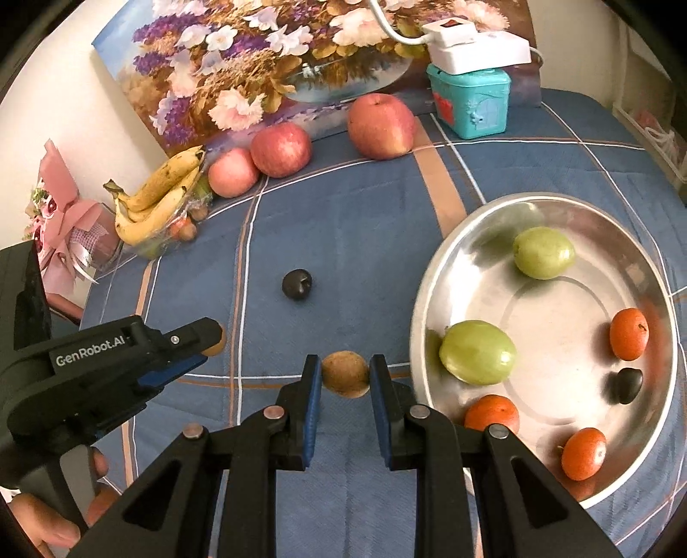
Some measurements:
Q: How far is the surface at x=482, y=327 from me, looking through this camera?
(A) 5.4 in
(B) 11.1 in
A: A
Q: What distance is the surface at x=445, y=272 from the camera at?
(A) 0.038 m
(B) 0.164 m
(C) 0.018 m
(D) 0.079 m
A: B
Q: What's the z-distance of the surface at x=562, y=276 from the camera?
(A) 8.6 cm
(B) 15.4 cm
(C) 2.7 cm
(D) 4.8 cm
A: B
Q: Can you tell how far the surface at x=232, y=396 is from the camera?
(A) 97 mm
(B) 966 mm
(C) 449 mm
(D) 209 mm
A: D
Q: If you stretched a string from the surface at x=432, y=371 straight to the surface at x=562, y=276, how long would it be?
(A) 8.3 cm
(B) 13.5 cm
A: B
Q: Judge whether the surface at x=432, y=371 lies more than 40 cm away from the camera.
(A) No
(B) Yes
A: A
